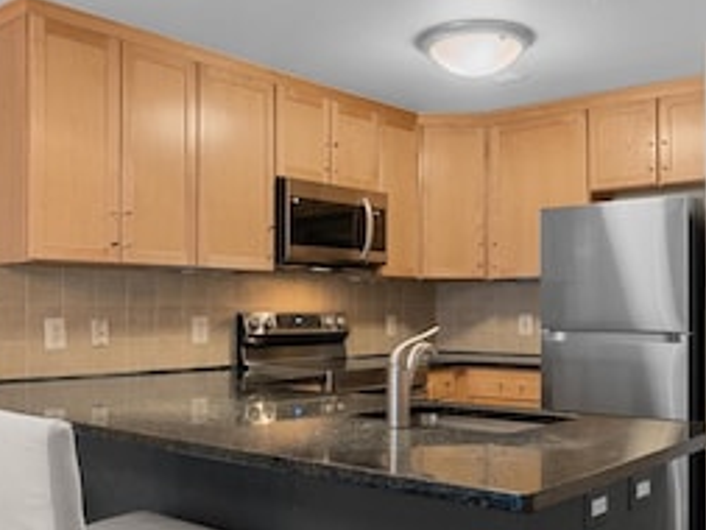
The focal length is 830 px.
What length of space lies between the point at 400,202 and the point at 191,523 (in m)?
2.99

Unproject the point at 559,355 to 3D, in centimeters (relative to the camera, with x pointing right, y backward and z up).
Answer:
(101, -399, -45)

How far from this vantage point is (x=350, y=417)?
7.11 ft

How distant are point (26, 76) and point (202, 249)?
0.99m

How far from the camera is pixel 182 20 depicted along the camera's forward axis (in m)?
3.41

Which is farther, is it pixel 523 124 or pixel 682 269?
pixel 523 124

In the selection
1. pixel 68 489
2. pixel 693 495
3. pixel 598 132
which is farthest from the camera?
pixel 598 132

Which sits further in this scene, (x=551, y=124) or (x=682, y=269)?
(x=551, y=124)

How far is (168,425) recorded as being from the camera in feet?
6.59

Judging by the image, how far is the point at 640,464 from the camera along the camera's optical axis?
151 cm

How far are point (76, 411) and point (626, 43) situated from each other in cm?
271

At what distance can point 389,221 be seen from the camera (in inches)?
186

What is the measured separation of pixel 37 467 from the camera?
5.11 feet

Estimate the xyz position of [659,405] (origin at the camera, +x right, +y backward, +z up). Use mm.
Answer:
(1376, -3626, -635)

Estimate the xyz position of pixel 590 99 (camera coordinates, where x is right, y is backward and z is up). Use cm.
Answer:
(128, -448, 88)

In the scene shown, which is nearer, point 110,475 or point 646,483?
point 646,483

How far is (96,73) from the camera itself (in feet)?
11.1

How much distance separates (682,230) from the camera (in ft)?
11.9

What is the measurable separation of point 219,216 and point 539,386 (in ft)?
6.42

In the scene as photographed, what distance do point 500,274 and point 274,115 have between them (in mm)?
1622

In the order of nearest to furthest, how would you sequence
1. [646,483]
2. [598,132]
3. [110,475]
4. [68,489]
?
[68,489], [646,483], [110,475], [598,132]

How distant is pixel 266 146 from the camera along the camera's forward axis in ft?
13.3

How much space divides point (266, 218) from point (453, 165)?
1.42 metres
